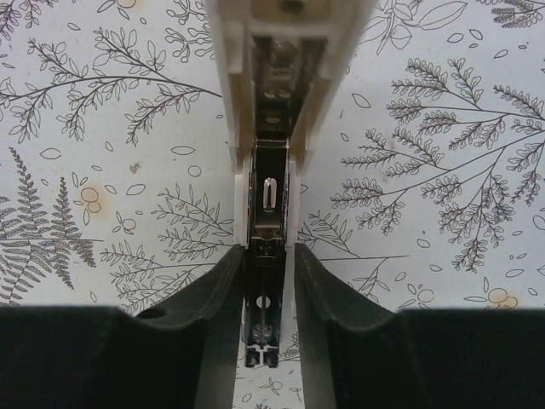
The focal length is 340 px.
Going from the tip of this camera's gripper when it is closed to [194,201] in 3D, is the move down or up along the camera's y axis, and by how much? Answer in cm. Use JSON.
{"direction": "up", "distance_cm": 2.2}

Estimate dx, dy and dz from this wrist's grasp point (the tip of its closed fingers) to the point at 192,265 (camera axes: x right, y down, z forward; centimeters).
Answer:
(-4.0, 1.1, 2.6)

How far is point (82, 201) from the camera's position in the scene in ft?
0.56

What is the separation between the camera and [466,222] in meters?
0.16

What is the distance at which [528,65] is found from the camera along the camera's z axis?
146 millimetres

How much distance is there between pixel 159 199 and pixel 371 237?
0.11m

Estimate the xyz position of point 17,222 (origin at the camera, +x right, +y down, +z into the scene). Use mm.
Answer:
(-134, 8, 173)

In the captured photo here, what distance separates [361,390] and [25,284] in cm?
20.0

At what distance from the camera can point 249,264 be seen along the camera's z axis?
0.450ft

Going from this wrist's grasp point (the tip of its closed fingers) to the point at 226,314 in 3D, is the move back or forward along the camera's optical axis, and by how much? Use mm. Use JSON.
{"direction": "back", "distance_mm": 65}

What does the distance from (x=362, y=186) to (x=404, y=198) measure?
0.072 feet

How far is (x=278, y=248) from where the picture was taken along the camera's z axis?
13.6 cm

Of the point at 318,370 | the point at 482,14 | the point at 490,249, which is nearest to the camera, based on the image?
the point at 318,370

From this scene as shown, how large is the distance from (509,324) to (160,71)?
15.9 cm

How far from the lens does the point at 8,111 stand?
159 mm

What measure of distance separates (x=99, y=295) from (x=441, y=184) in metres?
0.19

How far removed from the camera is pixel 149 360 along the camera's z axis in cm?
4.3

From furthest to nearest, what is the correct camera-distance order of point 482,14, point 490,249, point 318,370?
point 490,249 → point 482,14 → point 318,370

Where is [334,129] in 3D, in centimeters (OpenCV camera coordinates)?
(2.9, -3.6, 15.6)

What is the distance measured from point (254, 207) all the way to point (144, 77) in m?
0.08

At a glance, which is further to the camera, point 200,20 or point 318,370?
point 200,20

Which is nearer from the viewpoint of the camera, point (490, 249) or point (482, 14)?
point (482, 14)

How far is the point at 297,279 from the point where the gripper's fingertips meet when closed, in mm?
32

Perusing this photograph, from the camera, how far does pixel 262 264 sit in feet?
0.45

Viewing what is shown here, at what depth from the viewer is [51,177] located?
0.17m

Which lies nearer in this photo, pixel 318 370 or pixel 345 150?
pixel 318 370

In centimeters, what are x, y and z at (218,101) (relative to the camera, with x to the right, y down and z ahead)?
(-2.5, -4.9, 15.5)
